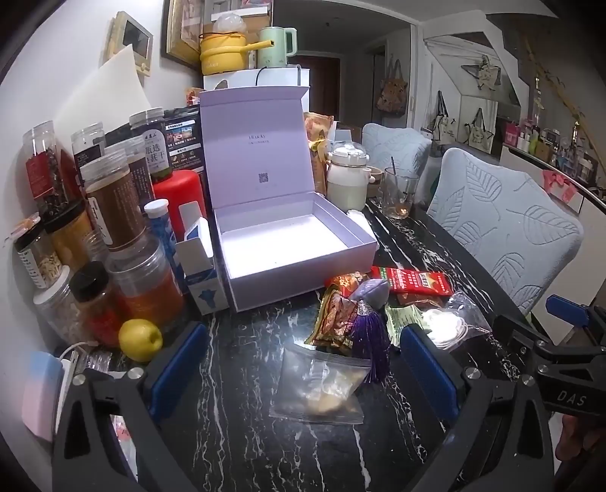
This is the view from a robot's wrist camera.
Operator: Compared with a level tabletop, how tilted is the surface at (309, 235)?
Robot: 1°
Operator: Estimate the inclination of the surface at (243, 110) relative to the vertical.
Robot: 23°
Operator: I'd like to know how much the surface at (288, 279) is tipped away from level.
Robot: 88°
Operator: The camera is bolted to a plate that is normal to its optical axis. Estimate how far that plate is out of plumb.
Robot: 35°
